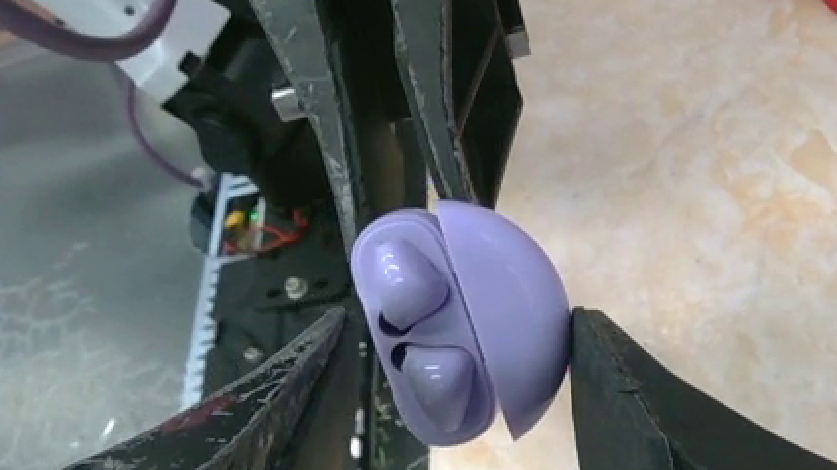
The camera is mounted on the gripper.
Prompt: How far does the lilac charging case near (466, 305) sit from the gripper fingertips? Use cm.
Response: Around 0.6 cm

